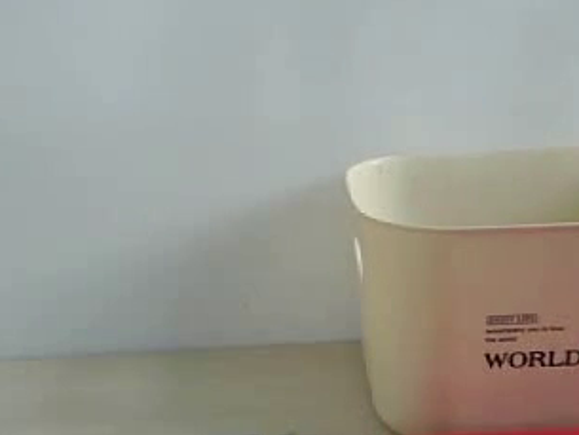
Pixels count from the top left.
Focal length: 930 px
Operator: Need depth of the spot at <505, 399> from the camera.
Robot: In this image, the depth of the spot at <505, 399> is roughly 21.9 inches.
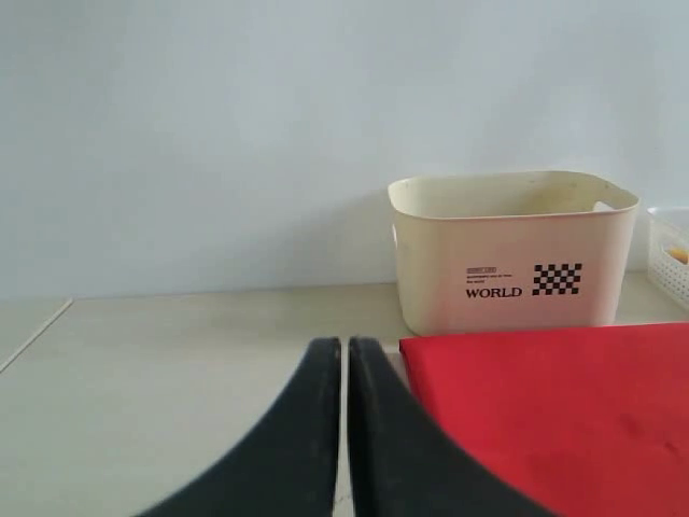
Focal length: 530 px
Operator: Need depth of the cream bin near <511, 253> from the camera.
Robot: In this image, the depth of the cream bin near <511, 253> is roughly 20.9 inches.
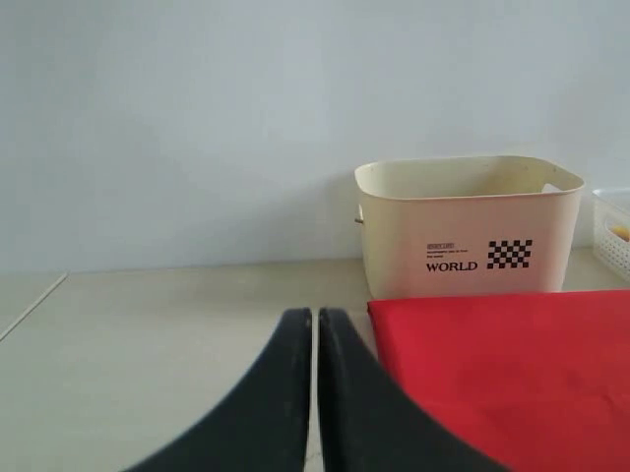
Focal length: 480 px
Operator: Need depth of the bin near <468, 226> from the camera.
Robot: In this image, the depth of the bin near <468, 226> is roughly 20.8 inches.
